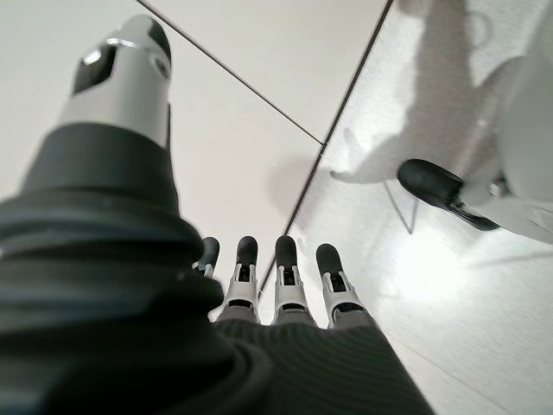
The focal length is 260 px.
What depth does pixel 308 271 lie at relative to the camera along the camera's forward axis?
65.6cm

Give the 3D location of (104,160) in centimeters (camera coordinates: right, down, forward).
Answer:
(-3.3, -1.1, 5.7)

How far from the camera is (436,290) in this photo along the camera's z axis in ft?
1.702

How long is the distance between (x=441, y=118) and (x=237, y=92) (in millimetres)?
457

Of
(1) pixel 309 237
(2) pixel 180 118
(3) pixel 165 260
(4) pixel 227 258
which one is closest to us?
(3) pixel 165 260

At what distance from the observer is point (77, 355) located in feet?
0.137

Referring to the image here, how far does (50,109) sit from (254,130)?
0.727 ft

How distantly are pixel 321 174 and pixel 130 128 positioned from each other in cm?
60.7

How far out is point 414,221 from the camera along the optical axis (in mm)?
541

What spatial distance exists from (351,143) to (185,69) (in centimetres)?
46.8

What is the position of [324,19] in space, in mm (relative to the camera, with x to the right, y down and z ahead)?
(93, -254, 338)

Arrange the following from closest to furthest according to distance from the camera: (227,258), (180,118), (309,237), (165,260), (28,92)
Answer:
(165,260), (28,92), (180,118), (227,258), (309,237)

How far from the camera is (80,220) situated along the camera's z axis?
49mm

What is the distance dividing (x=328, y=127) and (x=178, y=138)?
0.345m

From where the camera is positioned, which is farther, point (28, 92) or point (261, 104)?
point (261, 104)

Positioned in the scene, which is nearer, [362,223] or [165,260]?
[165,260]

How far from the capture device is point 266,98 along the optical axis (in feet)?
1.074

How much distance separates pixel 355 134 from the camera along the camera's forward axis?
59.1 cm

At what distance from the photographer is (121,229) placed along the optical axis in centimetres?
5.2

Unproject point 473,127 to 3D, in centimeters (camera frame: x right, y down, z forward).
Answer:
(41.9, -16.1, 48.7)

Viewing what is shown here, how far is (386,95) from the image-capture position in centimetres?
55.9

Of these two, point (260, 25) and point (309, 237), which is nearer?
point (260, 25)

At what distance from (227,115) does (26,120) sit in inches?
7.09
